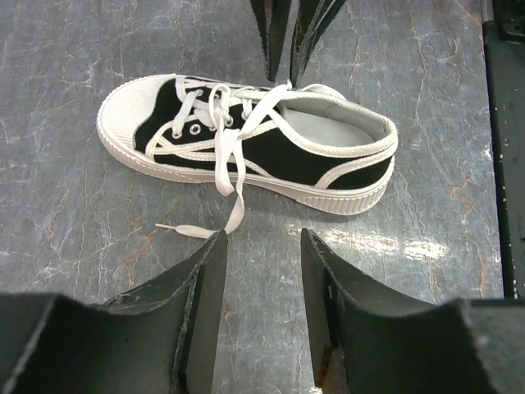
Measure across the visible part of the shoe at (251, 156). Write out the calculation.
Physical size ≈ 22.8 cm
Edges: (106, 147), (393, 166)
Apparent size = sqrt((393 - 106)^2 + (166 - 147)^2) = 288 px
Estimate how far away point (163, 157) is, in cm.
24.7
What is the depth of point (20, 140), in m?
0.294
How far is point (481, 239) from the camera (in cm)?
27.6
